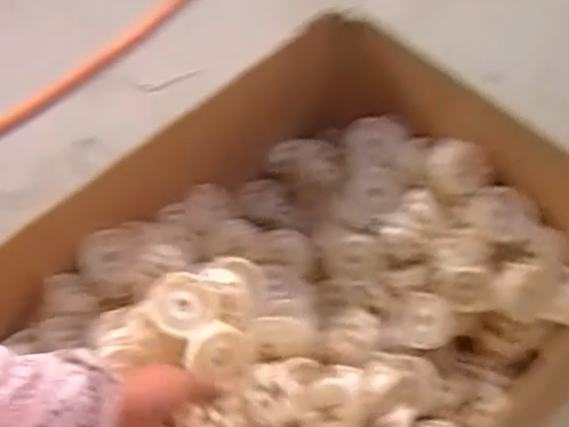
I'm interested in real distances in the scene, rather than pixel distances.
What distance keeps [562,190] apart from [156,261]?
1.946 feet

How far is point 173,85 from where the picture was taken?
1.223 m

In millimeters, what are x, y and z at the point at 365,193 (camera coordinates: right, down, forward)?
(108, -27, 919)

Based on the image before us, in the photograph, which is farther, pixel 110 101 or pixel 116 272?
pixel 110 101

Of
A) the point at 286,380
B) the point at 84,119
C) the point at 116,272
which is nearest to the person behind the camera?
the point at 286,380

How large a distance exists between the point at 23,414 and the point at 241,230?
457 millimetres

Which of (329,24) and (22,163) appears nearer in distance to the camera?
(329,24)

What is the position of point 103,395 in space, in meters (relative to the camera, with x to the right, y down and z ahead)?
(-0.136, 0.137, 0.516)

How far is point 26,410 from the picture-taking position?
1.513ft

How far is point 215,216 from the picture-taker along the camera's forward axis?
3.019 ft

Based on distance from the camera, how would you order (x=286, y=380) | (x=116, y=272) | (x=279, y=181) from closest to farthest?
(x=286, y=380) < (x=116, y=272) < (x=279, y=181)

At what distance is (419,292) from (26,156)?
669 millimetres

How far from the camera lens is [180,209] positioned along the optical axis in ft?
3.040

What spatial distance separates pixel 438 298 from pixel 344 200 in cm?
19.5

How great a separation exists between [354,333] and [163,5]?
2.816ft

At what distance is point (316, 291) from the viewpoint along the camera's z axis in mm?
909

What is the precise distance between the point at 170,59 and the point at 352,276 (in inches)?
21.96

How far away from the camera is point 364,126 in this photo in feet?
3.078

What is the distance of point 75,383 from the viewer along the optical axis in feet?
1.646

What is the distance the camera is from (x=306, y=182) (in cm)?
103.1

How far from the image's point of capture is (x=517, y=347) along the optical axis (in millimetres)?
878

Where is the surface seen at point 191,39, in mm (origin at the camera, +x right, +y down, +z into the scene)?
(-168, -314, 1243)

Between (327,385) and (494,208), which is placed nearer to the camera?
(327,385)
